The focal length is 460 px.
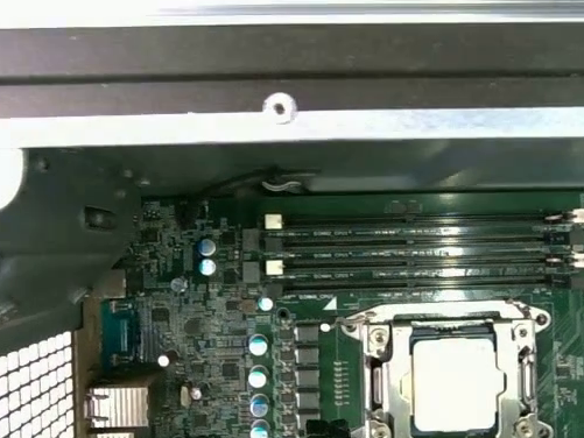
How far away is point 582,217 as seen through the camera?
0.689ft

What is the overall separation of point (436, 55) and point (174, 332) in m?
0.181

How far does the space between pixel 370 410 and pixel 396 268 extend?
6.9 centimetres

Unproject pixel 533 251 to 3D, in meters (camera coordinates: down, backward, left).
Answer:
(0.016, -0.223, -0.117)

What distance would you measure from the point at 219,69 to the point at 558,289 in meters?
0.216

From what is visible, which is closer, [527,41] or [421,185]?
[527,41]

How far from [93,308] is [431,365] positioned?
15.5cm

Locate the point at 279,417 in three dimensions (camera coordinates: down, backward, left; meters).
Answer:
(0.095, -0.215, 0.006)

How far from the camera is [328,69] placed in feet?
0.244

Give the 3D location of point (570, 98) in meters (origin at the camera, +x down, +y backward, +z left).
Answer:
(-0.020, -0.076, -0.046)

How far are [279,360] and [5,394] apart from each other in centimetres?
11.6

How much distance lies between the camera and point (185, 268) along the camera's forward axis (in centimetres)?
21.9

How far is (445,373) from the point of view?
8.32 inches

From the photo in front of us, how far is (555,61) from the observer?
0.248 feet

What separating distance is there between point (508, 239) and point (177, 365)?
0.559 feet

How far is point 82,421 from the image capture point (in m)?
0.181

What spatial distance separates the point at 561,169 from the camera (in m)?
0.182

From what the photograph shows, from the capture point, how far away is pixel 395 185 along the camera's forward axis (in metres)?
0.215

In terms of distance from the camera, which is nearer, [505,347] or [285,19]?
[285,19]

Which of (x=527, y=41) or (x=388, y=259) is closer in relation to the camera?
(x=527, y=41)

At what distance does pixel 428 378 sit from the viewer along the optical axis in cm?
21.1
